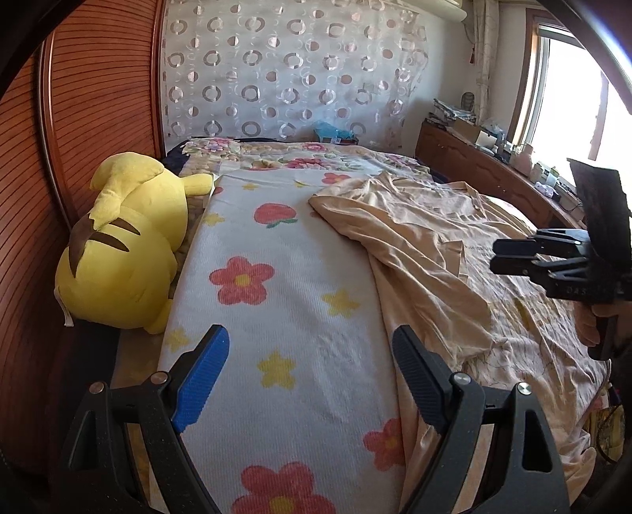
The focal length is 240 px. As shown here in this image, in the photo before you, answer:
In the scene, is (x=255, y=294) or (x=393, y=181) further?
(x=393, y=181)

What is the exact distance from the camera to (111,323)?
0.976 feet

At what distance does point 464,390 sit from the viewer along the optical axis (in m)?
0.061

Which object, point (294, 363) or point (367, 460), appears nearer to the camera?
point (367, 460)

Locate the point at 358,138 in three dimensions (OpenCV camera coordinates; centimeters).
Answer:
(42.7, -112.2, 191.9)

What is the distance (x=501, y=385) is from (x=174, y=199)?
0.603m

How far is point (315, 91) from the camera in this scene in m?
1.615

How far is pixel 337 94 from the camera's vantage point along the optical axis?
1.652 m

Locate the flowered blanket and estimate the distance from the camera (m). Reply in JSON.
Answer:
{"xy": [276, 297], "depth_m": 0.188}

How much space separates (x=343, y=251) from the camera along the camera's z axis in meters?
0.236

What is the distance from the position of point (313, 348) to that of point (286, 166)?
102.0 cm

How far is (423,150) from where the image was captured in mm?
1965

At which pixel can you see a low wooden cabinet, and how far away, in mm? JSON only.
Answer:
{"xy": [474, 166], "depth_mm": 1383}

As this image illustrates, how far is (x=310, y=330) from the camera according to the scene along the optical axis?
6.66 inches

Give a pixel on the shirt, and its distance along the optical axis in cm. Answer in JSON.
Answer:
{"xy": [427, 245], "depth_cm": 24.4}

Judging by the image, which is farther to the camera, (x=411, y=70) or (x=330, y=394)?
(x=411, y=70)

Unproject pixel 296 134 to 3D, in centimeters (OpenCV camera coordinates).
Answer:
(-11.3, -110.9, 185.4)

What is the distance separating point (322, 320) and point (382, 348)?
4.8 cm

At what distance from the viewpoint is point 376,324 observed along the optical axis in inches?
7.00

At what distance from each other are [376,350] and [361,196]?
21.3 cm

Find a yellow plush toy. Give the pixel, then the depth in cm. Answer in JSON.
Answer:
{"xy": [126, 245], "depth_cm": 32.0}
